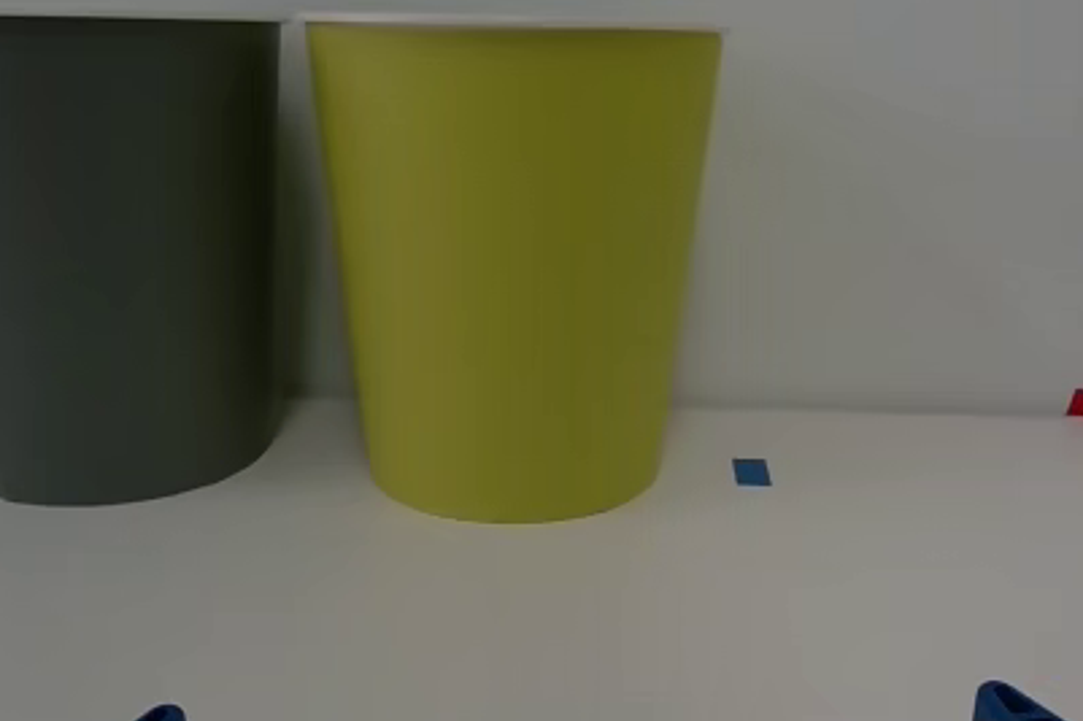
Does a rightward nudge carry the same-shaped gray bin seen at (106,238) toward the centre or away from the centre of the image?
toward the centre
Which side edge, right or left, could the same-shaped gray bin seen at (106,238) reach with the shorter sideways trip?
left
